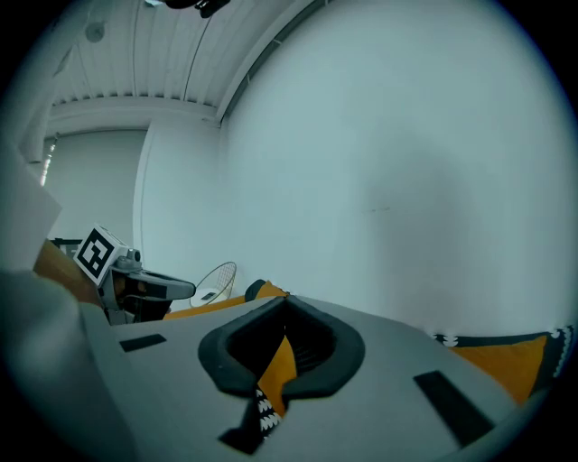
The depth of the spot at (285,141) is 27.8 in.
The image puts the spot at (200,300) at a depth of 39.0 in.
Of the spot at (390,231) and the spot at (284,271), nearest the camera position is the spot at (390,231).
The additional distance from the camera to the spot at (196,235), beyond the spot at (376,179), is 41.1 in.
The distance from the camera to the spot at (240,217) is 45.6 in.
